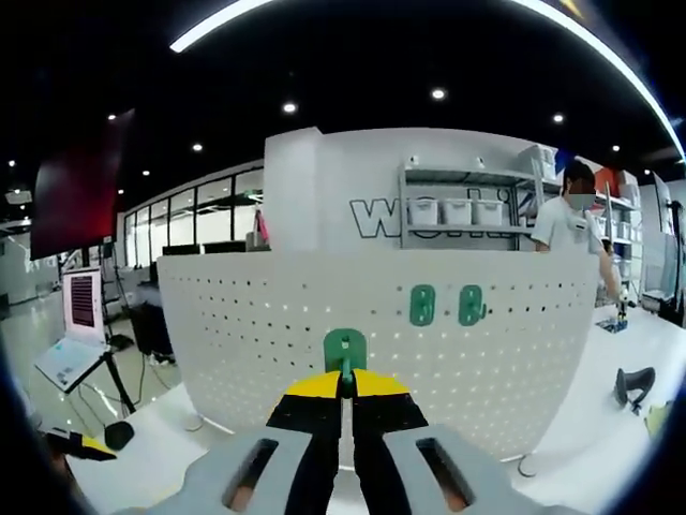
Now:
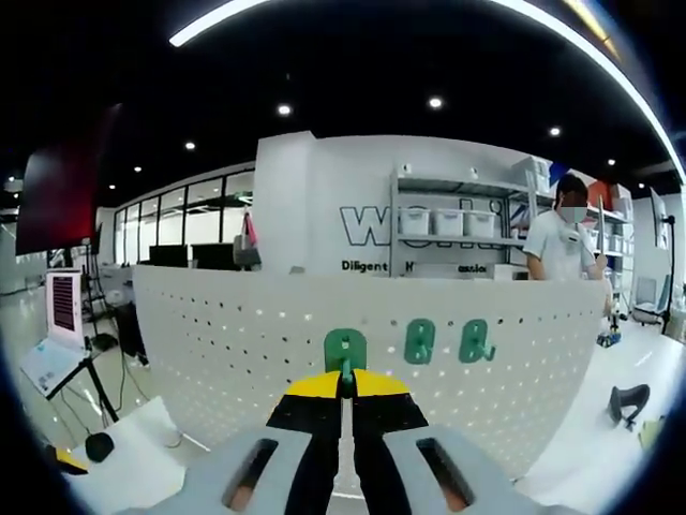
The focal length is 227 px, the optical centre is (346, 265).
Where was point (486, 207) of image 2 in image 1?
[493, 196]
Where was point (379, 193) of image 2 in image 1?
[388, 185]
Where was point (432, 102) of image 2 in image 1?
[435, 94]
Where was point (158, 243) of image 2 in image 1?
[169, 243]
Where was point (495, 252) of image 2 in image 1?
[505, 241]
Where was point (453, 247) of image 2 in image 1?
[463, 236]
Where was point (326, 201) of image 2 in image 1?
[335, 195]
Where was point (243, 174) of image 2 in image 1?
[252, 172]
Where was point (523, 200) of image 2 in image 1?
[530, 188]
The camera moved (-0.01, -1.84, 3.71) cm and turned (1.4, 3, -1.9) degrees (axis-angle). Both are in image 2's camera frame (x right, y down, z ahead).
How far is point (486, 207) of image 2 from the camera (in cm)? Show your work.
In image 1: (493, 196)
Lens distortion: too large to triangulate
Depth ≈ 233.1 cm
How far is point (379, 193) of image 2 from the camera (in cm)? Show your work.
In image 1: (388, 185)
Lens distortion: small
With the camera's turn undone = (388, 185) rotated by (-1.4, -3, 1.9) degrees = (378, 193)
Shift in x = 378 - 379 = -1 px, too small to triangulate
Depth ≈ 252.7 cm
